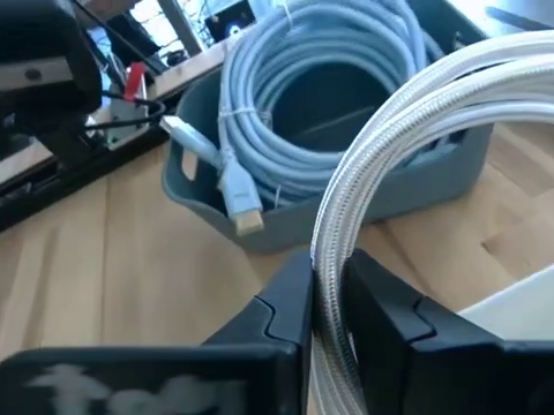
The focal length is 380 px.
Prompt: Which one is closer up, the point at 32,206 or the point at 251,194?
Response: It's the point at 251,194.

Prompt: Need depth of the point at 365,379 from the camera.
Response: Around 3.5 inches.

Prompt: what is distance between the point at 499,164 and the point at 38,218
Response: Looks like 17.6 inches.

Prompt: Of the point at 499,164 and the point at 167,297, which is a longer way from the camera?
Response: That's the point at 167,297.

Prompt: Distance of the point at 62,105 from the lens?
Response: That's 7.4 inches.

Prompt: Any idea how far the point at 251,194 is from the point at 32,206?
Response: The distance is about 13.0 inches.

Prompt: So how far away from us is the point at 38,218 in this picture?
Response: Roughly 16.6 inches from the viewpoint.

